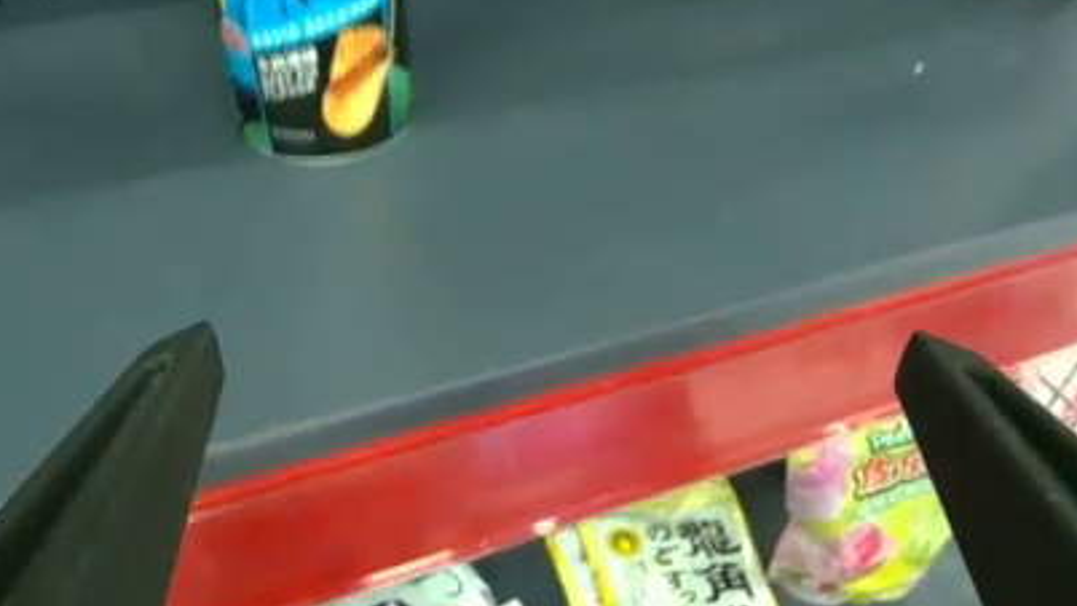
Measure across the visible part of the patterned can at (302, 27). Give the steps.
Actual size: about 6.1 cm
Edges: (220, 31), (404, 24)
Apparent size = sqrt((404 - 220)^2 + (31 - 24)^2) = 184 px
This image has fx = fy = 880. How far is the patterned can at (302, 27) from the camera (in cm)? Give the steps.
Depth = focal length * actual size / apparent size = 880 * 6.1 / 184 = 29.2 cm
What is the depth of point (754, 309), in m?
0.258
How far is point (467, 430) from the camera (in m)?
0.233
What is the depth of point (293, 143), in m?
0.312
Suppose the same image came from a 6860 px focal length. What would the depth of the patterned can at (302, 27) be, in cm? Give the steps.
Depth = focal length * actual size / apparent size = 6860 * 6.1 / 184 = 227.4 cm
